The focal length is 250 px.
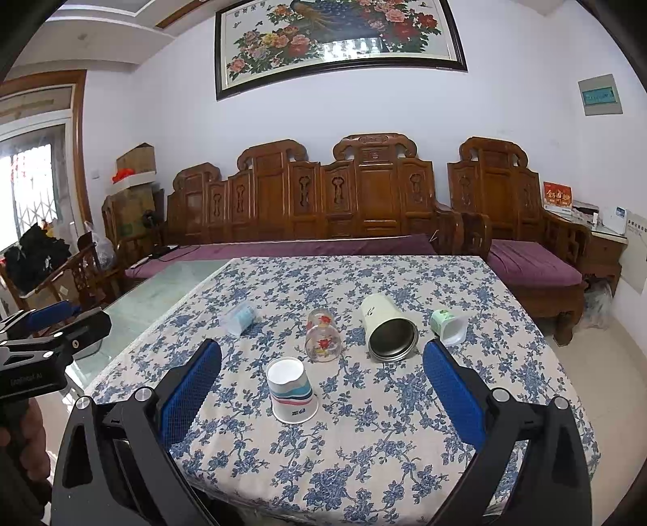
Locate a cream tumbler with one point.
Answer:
[383,328]

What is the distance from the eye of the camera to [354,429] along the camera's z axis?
11.76 inches

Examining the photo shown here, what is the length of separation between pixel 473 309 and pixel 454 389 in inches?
21.11

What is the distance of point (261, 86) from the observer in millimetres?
1376

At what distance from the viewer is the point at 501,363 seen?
13.71 inches

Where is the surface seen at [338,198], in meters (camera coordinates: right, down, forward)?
(0.103, -0.466, 1.505)

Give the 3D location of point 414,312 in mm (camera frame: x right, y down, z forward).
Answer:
(214, 93, 545)

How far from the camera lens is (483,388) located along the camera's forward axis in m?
0.07

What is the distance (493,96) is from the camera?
3.448ft

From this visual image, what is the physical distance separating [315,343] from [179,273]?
0.77m

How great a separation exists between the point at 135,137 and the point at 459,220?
2.93 meters

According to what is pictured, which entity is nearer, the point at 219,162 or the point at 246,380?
the point at 246,380

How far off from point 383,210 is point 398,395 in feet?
4.15

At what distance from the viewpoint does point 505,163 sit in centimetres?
116.0

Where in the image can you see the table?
(526,389)

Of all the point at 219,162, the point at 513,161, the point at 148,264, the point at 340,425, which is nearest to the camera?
the point at 340,425

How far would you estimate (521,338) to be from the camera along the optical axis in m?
0.39

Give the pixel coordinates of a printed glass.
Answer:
(320, 335)

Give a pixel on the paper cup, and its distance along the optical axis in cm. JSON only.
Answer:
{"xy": [291, 391], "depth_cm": 29.7}

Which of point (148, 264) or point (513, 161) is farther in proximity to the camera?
point (148, 264)

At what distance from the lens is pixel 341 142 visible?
4.633 ft
